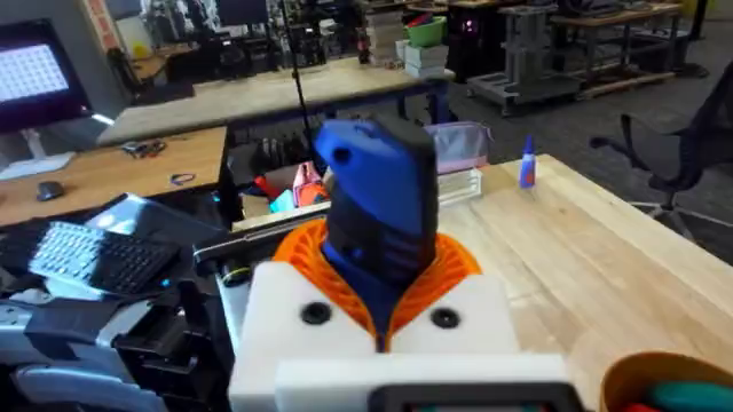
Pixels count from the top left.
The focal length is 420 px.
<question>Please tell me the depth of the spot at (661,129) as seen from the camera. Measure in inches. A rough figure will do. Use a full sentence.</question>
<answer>The z-distance from the camera to the spot at (661,129) is 67 inches.</answer>
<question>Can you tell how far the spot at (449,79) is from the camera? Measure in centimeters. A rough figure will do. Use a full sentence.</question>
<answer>The camera is separated from the spot at (449,79) by 255 centimeters.</answer>
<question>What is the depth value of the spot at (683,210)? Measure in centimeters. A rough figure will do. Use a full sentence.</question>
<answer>From where the picture was taken, the spot at (683,210) is about 221 centimeters away.</answer>
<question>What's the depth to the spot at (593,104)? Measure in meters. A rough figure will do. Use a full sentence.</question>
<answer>The distance from the camera to the spot at (593,104) is 4.11 meters.</answer>
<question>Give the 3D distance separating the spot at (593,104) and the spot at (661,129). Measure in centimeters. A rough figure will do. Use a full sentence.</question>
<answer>The direct distance between the spot at (593,104) and the spot at (661,129) works out to 269 centimeters.</answer>
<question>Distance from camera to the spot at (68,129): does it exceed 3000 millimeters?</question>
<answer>no</answer>
